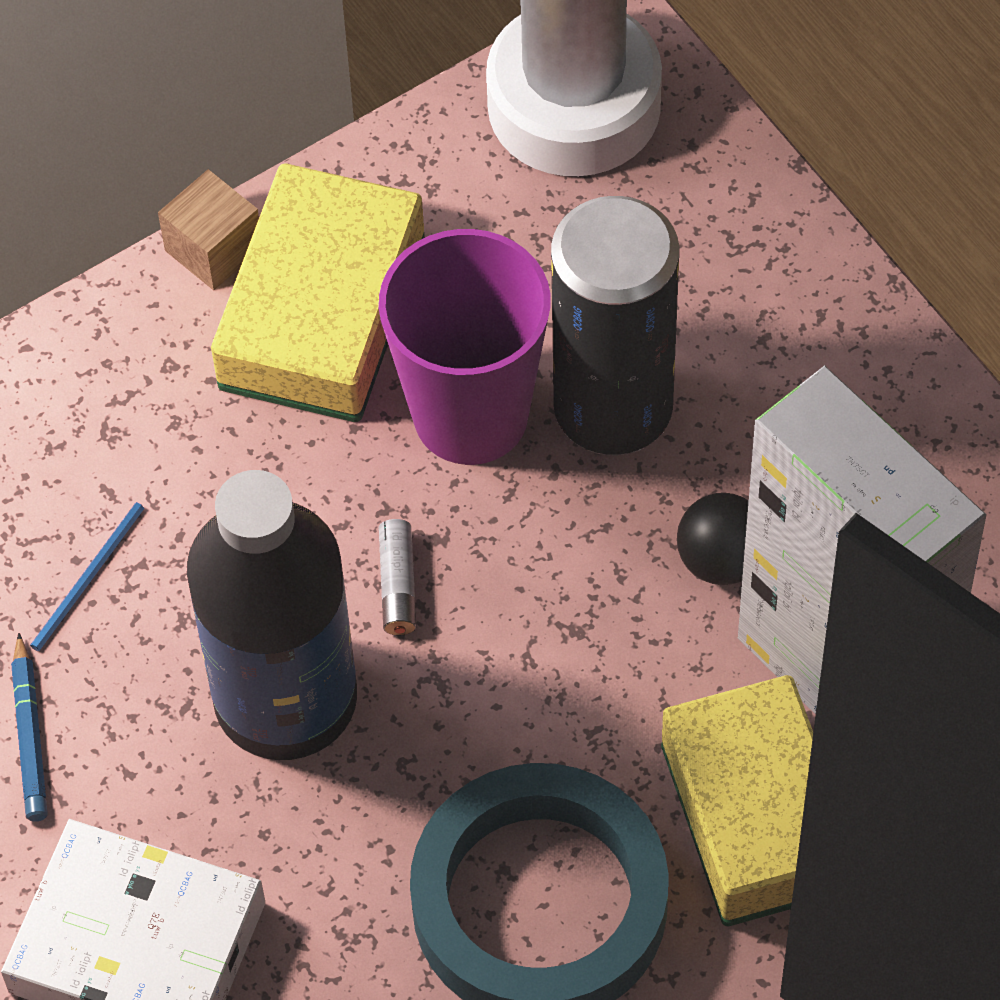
Q: Which is farther from the spot the photo was taken from, the spot at pixel (994, 651) or the sponge near (314, 293)?
A: I'd go with the sponge near (314, 293).
Q: Depth to the ball near (714, 538), please.
A: 154 centimeters from the camera.
Q: Which lies at the greater depth: the spot at pixel (339, 115) or the spot at pixel (84, 903)?
A: I think the spot at pixel (339, 115).
